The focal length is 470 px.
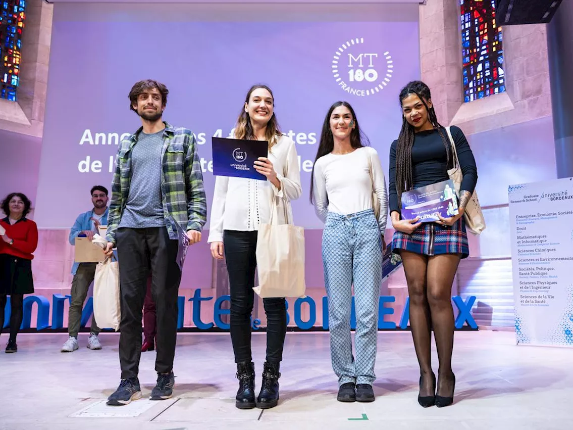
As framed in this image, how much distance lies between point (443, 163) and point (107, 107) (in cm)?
513

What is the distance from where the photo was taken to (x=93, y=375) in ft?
10.0

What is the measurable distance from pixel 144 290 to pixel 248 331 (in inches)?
23.1

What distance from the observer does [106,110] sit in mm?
6219

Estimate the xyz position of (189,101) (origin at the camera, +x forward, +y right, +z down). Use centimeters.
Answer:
(615, -126, -148)

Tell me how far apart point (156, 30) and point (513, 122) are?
534 cm

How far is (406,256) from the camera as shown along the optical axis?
231 centimetres

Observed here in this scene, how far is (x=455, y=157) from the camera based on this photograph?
230 centimetres

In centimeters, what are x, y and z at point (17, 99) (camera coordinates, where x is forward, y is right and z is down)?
(765, -432, -186)

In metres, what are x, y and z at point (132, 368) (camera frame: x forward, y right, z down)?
(2.32, -0.75, 0.75)

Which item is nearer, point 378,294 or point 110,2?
point 378,294

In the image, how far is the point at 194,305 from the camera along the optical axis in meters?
6.09

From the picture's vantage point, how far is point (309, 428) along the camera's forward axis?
1.76m

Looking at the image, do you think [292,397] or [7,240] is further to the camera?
[7,240]

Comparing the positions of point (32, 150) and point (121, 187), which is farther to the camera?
point (32, 150)

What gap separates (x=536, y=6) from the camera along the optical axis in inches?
203

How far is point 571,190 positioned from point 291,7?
428cm

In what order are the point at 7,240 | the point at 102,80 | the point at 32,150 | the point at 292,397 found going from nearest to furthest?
the point at 292,397 < the point at 7,240 < the point at 102,80 < the point at 32,150

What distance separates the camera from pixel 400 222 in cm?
231

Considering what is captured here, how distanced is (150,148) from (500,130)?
6.25m

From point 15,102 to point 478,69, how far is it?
7.47 m

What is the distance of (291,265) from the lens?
217 centimetres

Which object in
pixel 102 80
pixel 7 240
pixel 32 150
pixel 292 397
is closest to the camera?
pixel 292 397
